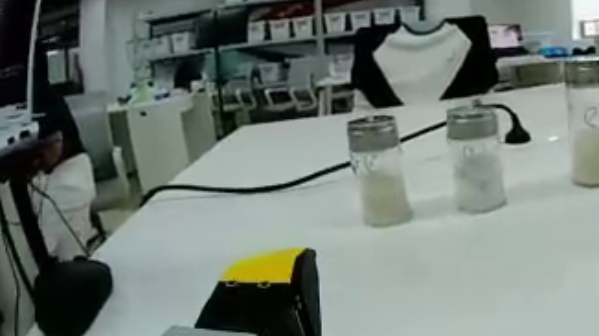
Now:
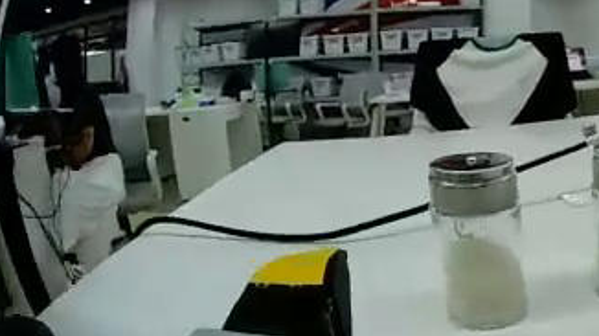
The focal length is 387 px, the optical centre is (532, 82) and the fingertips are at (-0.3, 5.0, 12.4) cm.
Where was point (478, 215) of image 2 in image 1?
[375, 151]
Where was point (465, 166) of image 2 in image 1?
[368, 122]
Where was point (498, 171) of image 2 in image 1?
[387, 124]
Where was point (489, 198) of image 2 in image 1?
[382, 141]
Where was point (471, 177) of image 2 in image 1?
[371, 128]
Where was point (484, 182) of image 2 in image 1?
[378, 131]
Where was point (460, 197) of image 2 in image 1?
[364, 141]
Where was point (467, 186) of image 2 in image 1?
[369, 134]
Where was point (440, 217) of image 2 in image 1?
[353, 155]
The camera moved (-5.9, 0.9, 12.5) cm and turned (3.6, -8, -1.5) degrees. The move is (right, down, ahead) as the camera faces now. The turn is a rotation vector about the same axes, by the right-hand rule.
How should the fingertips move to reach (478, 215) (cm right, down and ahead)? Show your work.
Same point in image 1: (375, 151)
Lens distortion: too large to triangulate
Estimated depth ≈ 16.7 cm
Right of the camera ≈ -2.4 cm
Down from the camera ≈ 6.0 cm
From the fingertips = (right, down, depth) − fingertips = (-2.4, 6.0, 16.7) − (-0.3, 5.0, 12.4) = (-2.1, 1.0, 4.3) cm
Would the fingertips close on that exact spot? no
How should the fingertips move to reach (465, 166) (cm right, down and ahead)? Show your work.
Same point in image 1: (368, 122)
Lens distortion: too large to triangulate
Estimated depth ≈ 18.2 cm
Right of the camera = (x − centre x) × depth ÷ focal length = (465 − 532) × 18.2 ÷ 387 = -3.2 cm
Down from the camera = (y − centre y) × depth ÷ focal length = (166 − 82) × 18.2 ÷ 387 = 4.0 cm
From the fingertips = (right, down, depth) − fingertips = (-3.2, 4.0, 18.2) − (-0.3, 5.0, 12.4) = (-2.9, -1.0, 5.8) cm
Would the fingertips close on that exact spot? no
